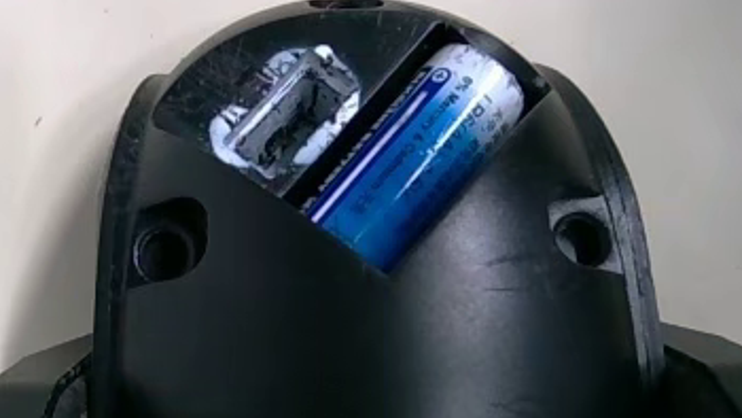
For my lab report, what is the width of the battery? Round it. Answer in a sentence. From the image, the width of the battery is estimated at 1 centimetre.
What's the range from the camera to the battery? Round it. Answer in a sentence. The battery lies at roughly 8 centimetres from the camera.
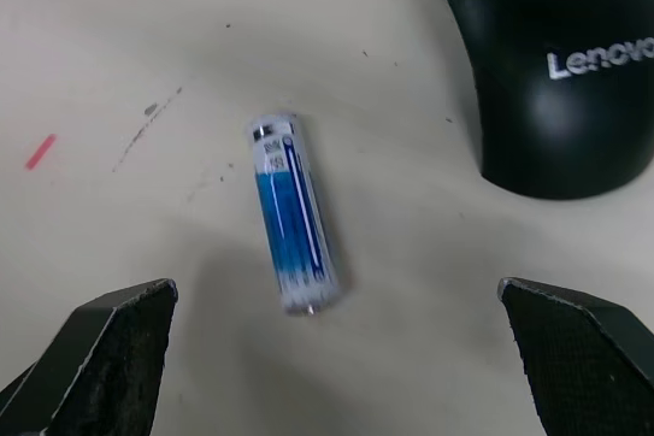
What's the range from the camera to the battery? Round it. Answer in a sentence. The battery lies at roughly 12 centimetres from the camera.
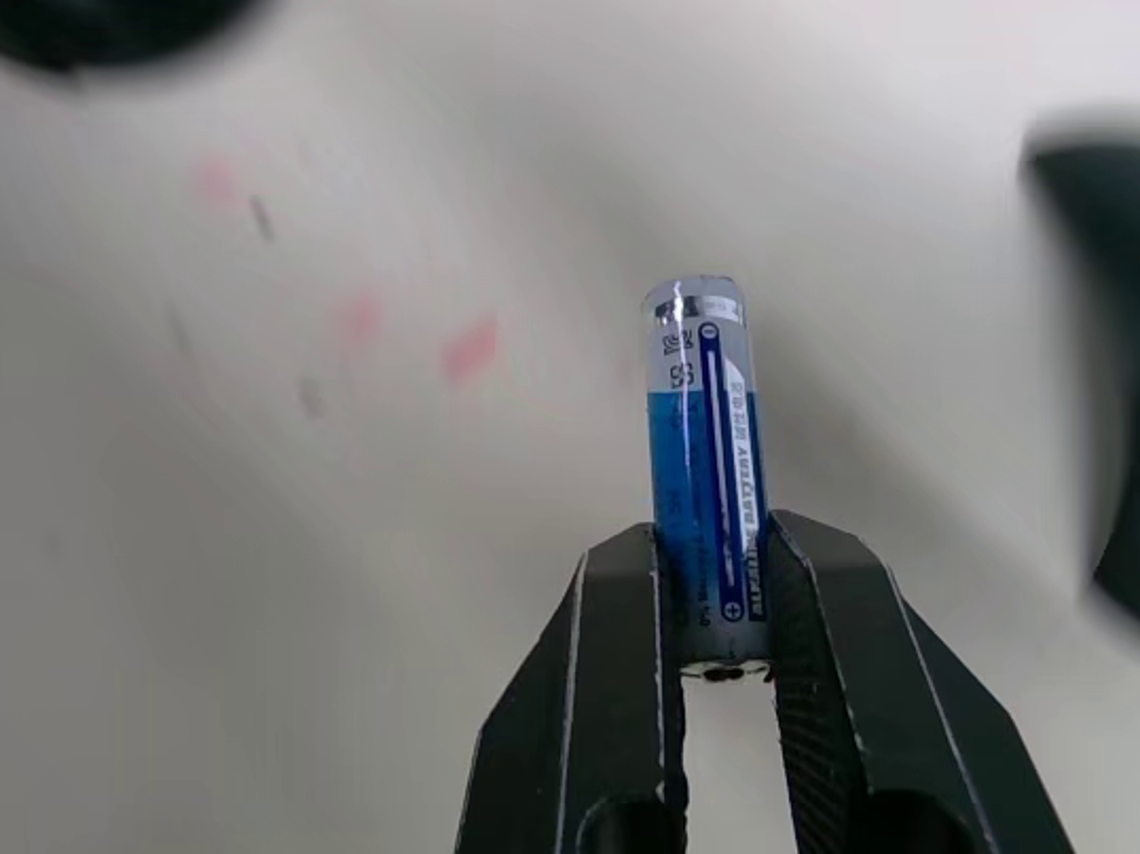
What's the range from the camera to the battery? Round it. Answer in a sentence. The battery lies at roughly 10 centimetres from the camera.
